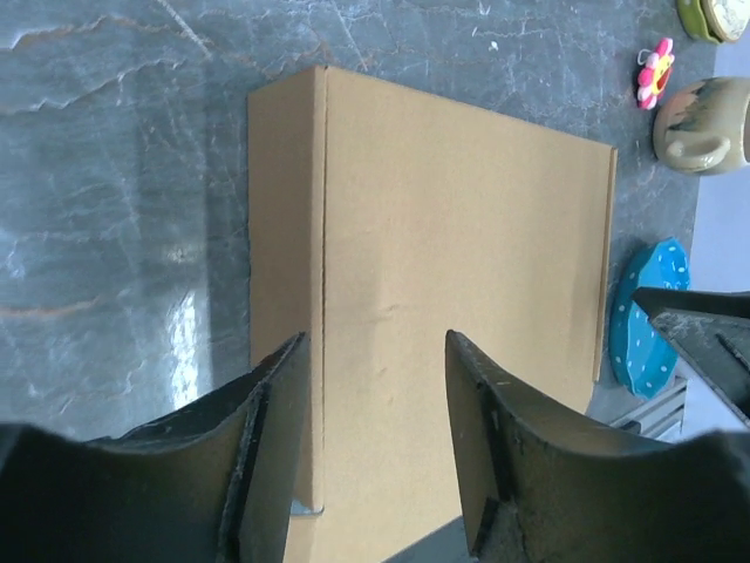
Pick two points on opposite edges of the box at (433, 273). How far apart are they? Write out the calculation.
Actual size: about 22.5 cm
Edges: (433, 95), (433, 530)
Size in the image = 530 - 95 = 435 px
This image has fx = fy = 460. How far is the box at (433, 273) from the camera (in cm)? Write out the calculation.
Distance from the camera = focal length * actual size / size in the image = 460 * 22.5 / 435 = 23.8 cm
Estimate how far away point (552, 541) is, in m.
0.061
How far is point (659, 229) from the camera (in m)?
0.573
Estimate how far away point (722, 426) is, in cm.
70.7
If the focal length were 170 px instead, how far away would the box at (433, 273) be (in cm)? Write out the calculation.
Distance from the camera = focal length * actual size / size in the image = 170 * 22.5 / 435 = 8.8 cm
